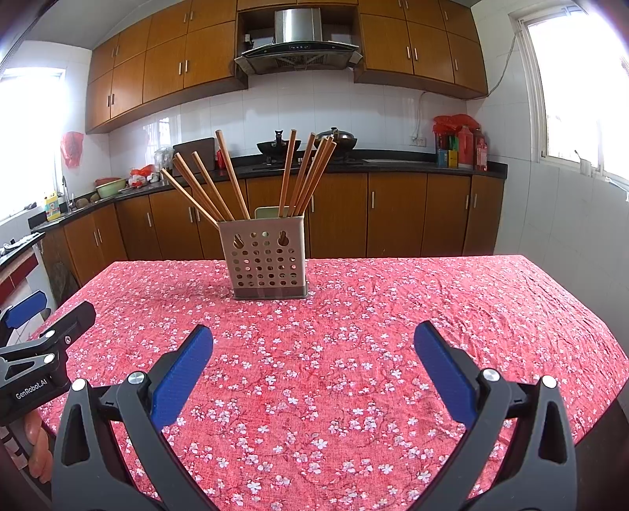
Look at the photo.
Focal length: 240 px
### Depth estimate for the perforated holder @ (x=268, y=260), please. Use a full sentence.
The perforated holder @ (x=268, y=260) has a depth from the camera of 14.7 inches.

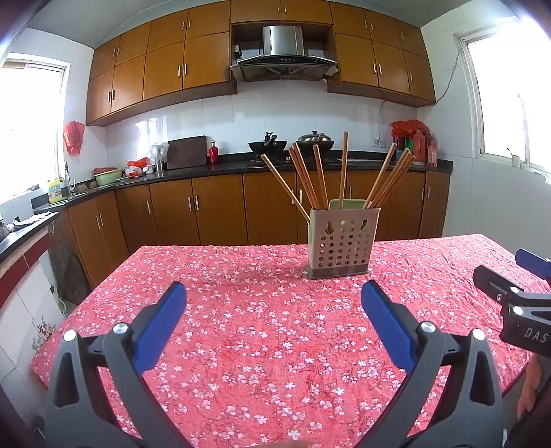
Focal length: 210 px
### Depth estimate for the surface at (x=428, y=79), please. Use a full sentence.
The surface at (x=428, y=79) has a depth from the camera of 52.1 inches.

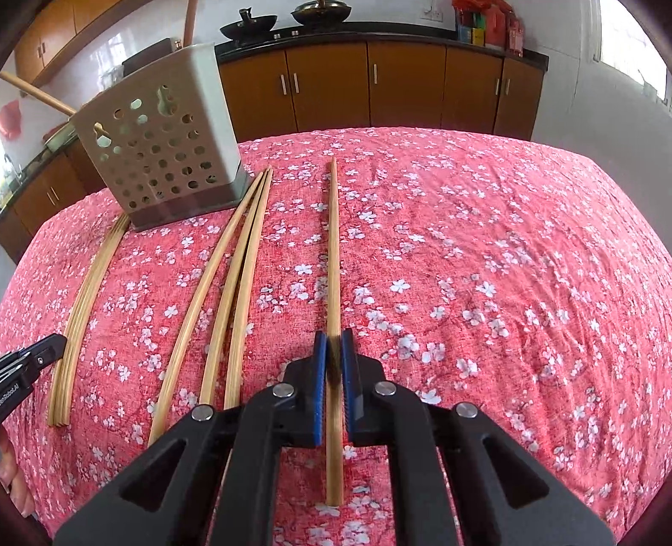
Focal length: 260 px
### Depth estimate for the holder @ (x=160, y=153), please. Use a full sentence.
The holder @ (x=160, y=153) has a depth from the camera of 6.1 inches.

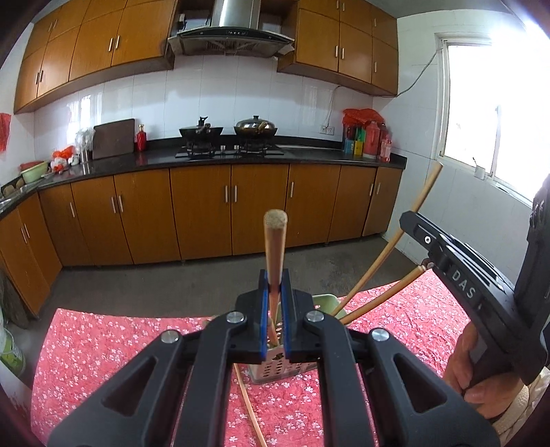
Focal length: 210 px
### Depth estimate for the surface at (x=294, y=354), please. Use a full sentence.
The surface at (x=294, y=354) has a depth from the camera of 2.6 inches.

